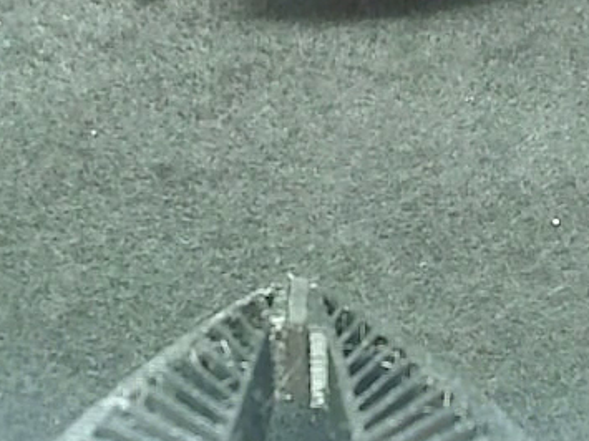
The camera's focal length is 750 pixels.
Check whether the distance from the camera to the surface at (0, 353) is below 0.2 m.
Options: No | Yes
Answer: Yes
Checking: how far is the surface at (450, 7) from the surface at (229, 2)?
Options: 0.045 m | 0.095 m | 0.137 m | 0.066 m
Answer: 0.045 m
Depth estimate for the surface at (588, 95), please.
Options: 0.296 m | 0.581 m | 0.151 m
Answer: 0.151 m
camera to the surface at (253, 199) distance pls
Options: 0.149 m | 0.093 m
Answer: 0.149 m
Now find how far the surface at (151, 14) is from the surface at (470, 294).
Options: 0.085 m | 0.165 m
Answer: 0.085 m
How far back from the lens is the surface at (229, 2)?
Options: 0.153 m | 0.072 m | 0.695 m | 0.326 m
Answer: 0.153 m
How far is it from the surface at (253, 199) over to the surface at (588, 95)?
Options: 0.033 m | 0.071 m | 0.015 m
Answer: 0.071 m
